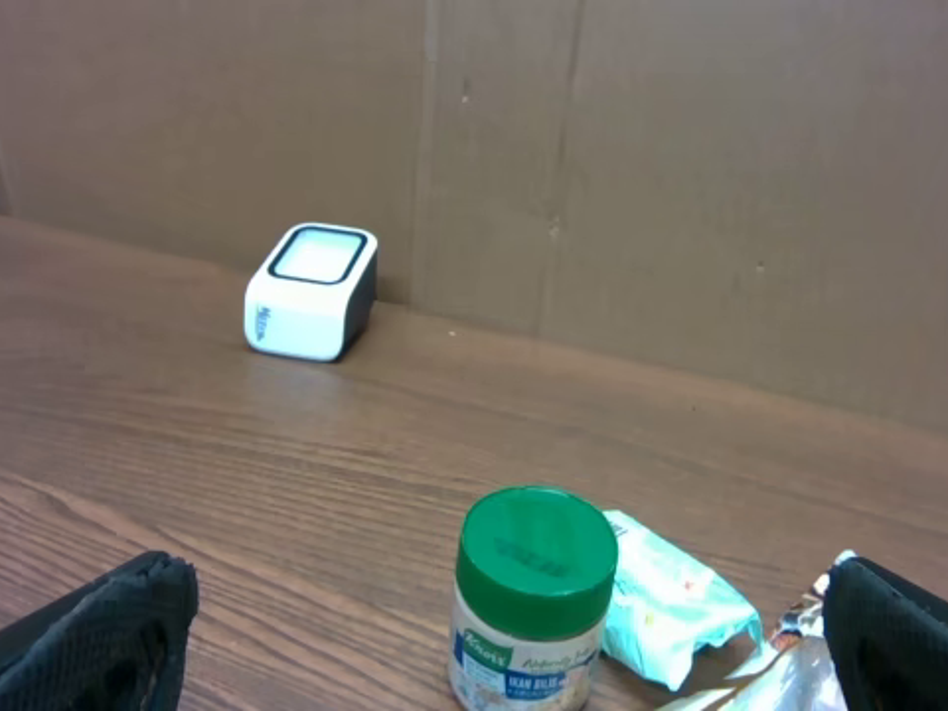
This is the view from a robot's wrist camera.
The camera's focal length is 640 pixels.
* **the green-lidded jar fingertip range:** 0.162 m.
